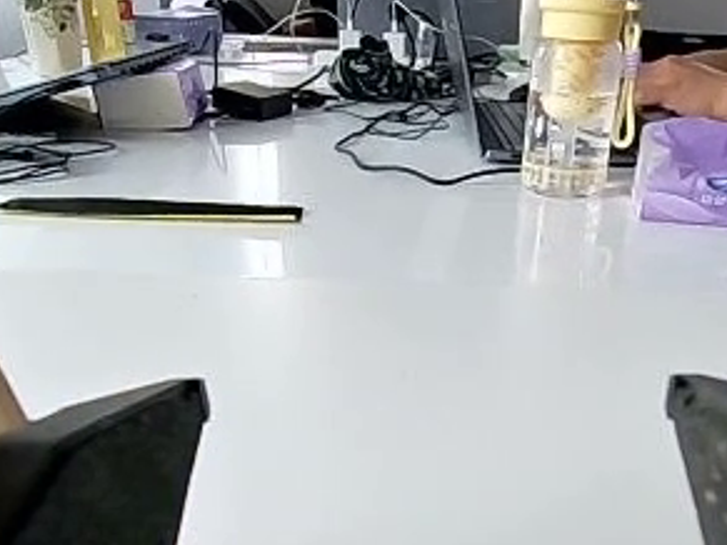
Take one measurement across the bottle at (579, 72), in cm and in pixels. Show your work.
Real span ≈ 7.3 cm
Edges: (532, 67), (622, 78)
Span in the image = √((622 − 532)² + (78 − 67)²) = 91 px
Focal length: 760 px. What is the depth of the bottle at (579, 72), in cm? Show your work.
Depth = focal length × real span ÷ span in the image = 760 × 7.3 ÷ 91 = 61.0 cm
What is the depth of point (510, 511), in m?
0.262
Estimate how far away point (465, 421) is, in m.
0.313
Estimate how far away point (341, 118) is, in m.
0.909
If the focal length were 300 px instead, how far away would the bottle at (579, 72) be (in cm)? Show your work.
Depth = focal length × real span ÷ span in the image = 300 × 7.3 ÷ 91 = 24.1 cm
